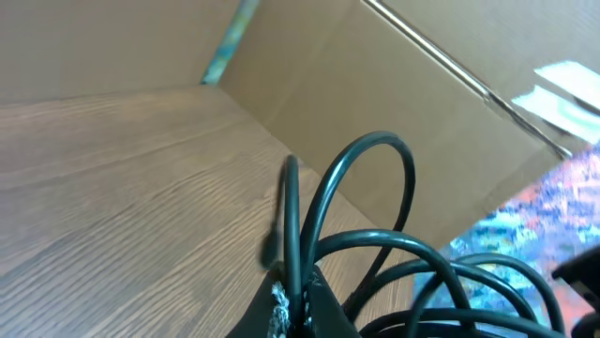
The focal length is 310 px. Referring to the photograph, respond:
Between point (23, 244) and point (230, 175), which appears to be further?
point (230, 175)

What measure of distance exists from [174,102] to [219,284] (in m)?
0.471

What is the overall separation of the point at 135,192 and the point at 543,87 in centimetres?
82.3

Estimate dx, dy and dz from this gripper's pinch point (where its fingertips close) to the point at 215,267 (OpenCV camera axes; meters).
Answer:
(-0.136, 0.123, 0.392)

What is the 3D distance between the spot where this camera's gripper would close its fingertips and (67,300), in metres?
0.385

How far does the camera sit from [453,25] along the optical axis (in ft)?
2.167

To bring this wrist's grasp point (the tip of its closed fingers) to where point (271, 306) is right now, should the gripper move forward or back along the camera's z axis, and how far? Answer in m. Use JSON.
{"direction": "back", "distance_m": 0.030}

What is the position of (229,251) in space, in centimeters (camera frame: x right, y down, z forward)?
(-12.3, 14.1, 52.4)

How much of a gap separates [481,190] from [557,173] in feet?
0.512

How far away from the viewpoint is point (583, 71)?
60.4 centimetres

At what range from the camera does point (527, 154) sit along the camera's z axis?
682 millimetres

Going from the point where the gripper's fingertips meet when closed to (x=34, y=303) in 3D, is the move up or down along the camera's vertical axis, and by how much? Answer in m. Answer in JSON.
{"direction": "down", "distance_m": 0.112}

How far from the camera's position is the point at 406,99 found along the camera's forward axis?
2.438 feet

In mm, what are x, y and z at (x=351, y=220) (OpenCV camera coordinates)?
(135, 137, 822)

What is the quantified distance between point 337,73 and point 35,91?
2.031 ft

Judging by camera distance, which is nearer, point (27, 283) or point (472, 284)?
point (27, 283)

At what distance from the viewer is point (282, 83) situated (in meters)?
0.854

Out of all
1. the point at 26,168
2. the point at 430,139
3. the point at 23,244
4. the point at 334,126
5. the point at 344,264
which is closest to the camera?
the point at 23,244

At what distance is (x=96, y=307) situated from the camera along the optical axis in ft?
1.172

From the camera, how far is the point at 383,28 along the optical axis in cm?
71.5

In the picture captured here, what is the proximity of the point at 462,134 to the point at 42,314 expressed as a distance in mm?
807

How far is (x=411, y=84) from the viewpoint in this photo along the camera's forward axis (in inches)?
28.69

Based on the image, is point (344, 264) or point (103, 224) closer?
point (103, 224)

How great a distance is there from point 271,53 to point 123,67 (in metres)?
0.378

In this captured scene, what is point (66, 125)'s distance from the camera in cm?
51.3

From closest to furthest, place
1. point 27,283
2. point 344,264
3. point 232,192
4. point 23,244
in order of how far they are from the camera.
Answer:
point 27,283, point 23,244, point 232,192, point 344,264

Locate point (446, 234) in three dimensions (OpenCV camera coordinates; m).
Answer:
(0.388, 0.172, 0.806)
